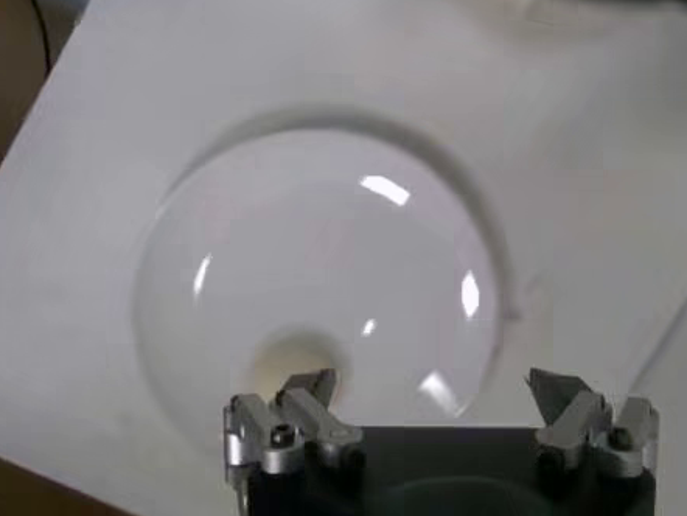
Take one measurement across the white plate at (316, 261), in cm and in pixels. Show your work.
Real size ~ 29.9 cm
Edge pixels: (134, 311), (488, 256)
Apparent size = sqrt((488 - 134)**2 + (311 - 256)**2) = 358 px
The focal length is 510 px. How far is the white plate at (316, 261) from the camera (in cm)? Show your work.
Depth = focal length * real size / apparent size = 510 * 29.9 / 358 = 42.6 cm
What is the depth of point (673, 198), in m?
0.488
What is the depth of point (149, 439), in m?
0.457
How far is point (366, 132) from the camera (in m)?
0.440
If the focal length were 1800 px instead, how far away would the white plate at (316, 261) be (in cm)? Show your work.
Depth = focal length * real size / apparent size = 1800 * 29.9 / 358 = 150.3 cm
